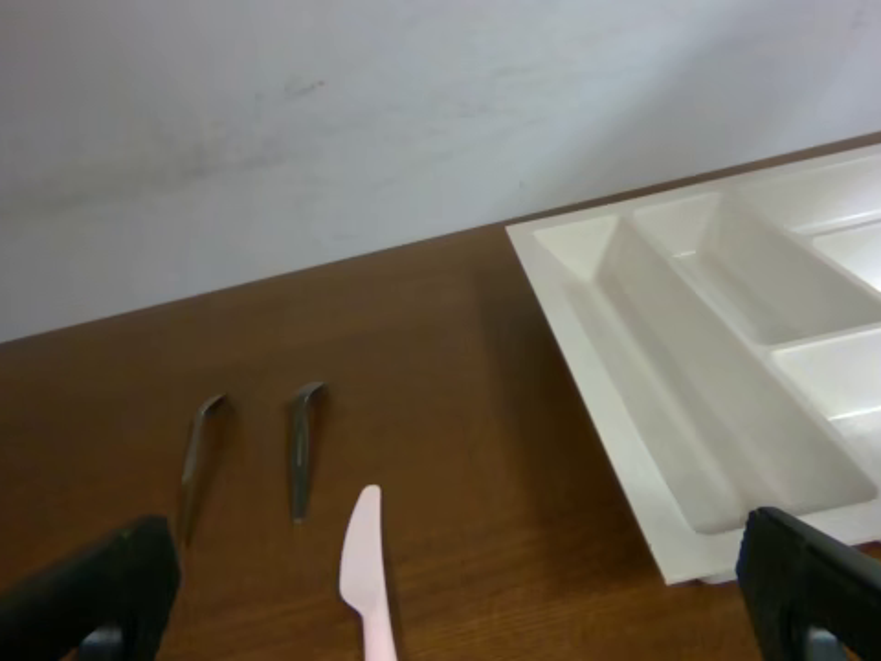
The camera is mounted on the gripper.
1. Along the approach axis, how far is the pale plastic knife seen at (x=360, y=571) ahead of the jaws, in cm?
13.9
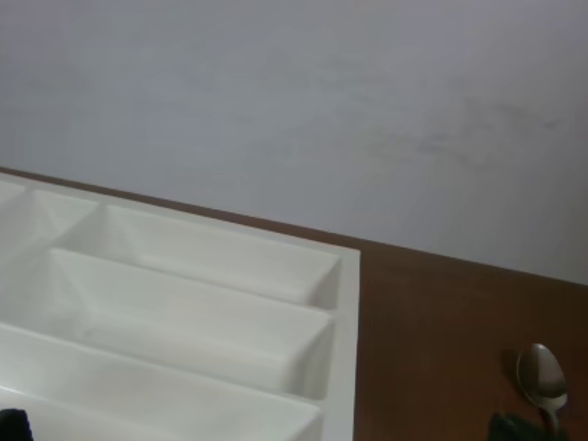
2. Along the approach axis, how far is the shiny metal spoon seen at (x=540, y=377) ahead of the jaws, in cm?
24.2
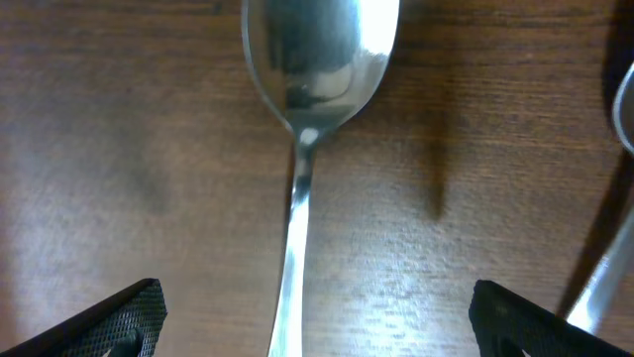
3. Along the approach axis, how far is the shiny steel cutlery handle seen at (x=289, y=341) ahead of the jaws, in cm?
2.1
